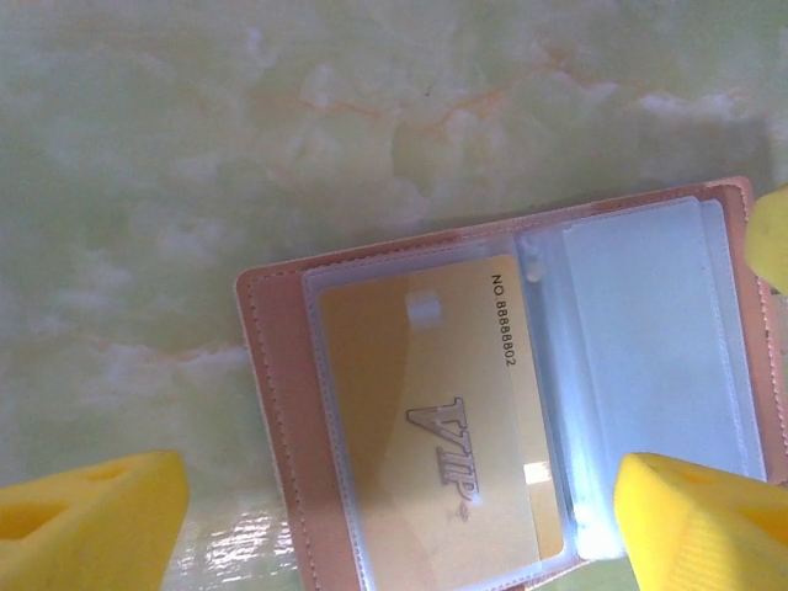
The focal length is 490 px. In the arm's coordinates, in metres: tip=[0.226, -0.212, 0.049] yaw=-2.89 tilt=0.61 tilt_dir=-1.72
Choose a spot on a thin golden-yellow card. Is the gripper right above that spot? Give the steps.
Thin golden-yellow card: at (438, 409)
Spot straight below the gripper: (370, 416)
Offset right in the image ≈ 0.020 m
Offset up in the image ≈ 0.000 m
Image right, in the arm's axes = (cos(yaw), sin(yaw)) = (cos(-2.89), sin(-2.89)) = (-0.969, -0.249)
Image up, in the arm's axes = (-sin(yaw), cos(yaw)) = (0.249, -0.969)
Move = offset right × image right + offset up × image up = 0.020 × (-0.969, -0.249) + 0.000 × (0.249, -0.969) = (-0.019, -0.005) m
New position = tip + move = (0.226, -0.212) + (-0.019, -0.005) = (0.207, -0.217) m
Distance to move = √((-0.019)² + (-0.005)²) = 0.01965 m
Lined up (within 0.02 m)? 0.01965 < 0.02, so yes
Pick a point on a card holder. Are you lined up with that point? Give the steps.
Card holder: at (441, 467)
Spot straight below the gripper: (370, 416)
Offset right in the image ≈ 0.021 m
Offset up in the image ≈ -0.016 m
Image right, in the arm's axes = (cos(yaw), sin(yaw)) = (cos(-2.89), sin(-2.89)) = (-0.969, -0.249)
Image up, in the arm's axes = (-sin(yaw), cos(yaw)) = (0.249, -0.969)
Move = offset right × image right + offset up × image up = 0.021 × (-0.969, -0.249) + (-0.016) × (0.249, -0.969) = (-0.024, 0.010) m
New position = tip + move = (0.226, -0.212) + (-0.024, 0.010) = (0.202, -0.202) m
Distance to move = √((-0.024)² + 0.010²) = 0.026 m
Lined up (within 0.02 m)? 0.026 ≥ 0.02, so no
